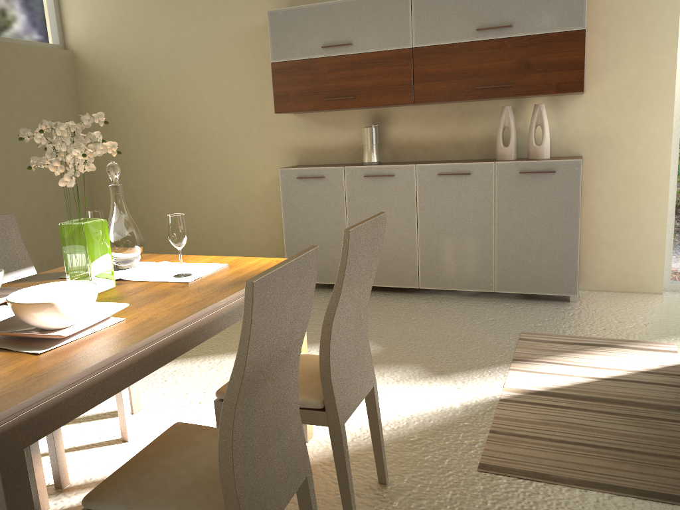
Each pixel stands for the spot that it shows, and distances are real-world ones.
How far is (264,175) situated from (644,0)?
3.20 meters

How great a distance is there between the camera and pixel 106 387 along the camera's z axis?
142cm

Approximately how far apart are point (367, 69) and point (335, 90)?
0.30 meters

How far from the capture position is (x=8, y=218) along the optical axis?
8.39ft

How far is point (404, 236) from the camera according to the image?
4.58m

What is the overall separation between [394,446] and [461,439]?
0.29 m

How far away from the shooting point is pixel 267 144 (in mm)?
5225

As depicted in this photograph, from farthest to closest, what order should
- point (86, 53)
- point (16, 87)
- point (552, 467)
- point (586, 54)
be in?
point (86, 53) → point (16, 87) → point (586, 54) → point (552, 467)

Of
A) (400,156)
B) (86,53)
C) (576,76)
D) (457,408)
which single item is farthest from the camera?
(86,53)

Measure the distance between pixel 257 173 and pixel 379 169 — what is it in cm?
131

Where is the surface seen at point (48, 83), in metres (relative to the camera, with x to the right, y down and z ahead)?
(-2.74, -1.62, 5.54)

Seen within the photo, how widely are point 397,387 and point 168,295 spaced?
146cm

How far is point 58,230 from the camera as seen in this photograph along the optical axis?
224 inches

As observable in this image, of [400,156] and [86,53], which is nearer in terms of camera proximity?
[400,156]

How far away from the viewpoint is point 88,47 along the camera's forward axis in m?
5.72

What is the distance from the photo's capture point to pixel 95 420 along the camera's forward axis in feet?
9.27

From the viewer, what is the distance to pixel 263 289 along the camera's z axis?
1188mm

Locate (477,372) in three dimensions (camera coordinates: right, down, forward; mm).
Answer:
(730, 625, 3121)

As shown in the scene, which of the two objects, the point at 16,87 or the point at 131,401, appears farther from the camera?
the point at 16,87

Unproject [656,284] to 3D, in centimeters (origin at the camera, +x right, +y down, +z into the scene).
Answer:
(231, 22, 430)

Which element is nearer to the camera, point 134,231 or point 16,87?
point 134,231

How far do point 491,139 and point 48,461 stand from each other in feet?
11.8

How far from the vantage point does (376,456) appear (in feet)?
7.14
